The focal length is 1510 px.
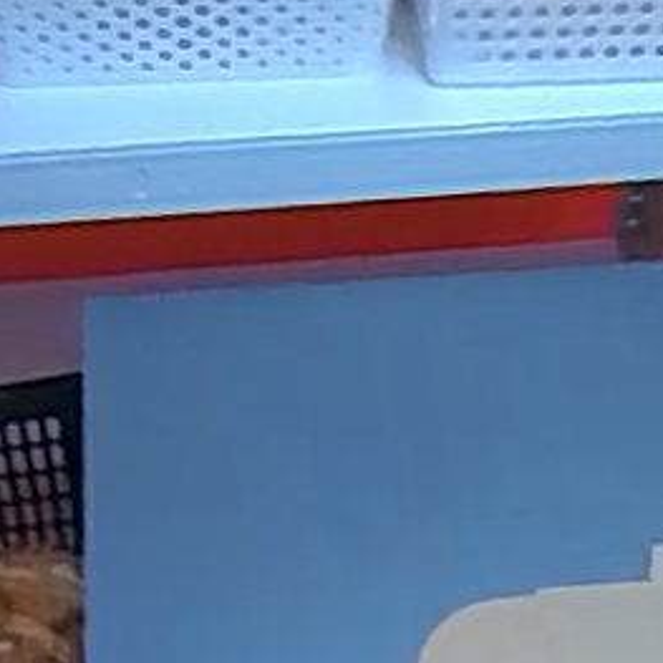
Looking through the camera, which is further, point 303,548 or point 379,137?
point 303,548

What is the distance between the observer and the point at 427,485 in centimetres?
98.6

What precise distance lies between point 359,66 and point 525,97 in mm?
97

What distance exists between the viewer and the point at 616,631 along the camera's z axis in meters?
0.754

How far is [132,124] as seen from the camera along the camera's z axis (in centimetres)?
83.8

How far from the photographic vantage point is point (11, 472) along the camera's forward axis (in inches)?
41.81

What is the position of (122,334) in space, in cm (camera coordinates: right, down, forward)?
(-13.3, 0.1, 97.6)

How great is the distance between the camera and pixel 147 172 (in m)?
0.836

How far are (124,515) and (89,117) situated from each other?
0.987 ft

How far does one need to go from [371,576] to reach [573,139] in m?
0.324

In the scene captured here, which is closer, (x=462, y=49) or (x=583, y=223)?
(x=462, y=49)

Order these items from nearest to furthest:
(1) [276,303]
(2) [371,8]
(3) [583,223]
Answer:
(2) [371,8] < (1) [276,303] < (3) [583,223]

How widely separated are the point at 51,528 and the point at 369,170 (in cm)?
40.2

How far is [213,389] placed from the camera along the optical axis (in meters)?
0.984

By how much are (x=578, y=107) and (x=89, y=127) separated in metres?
0.276

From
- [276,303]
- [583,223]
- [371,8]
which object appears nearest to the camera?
[371,8]

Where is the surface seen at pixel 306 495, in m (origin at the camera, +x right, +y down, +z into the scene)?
(-0.016, 0.108, 1.002)

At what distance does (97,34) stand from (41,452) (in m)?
0.343

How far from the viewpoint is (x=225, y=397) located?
98.8cm

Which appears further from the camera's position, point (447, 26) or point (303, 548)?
point (303, 548)

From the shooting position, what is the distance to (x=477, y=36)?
0.839 metres

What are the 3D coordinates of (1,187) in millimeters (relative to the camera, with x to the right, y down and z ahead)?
(-180, -79, 843)

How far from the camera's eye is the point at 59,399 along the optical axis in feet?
3.300
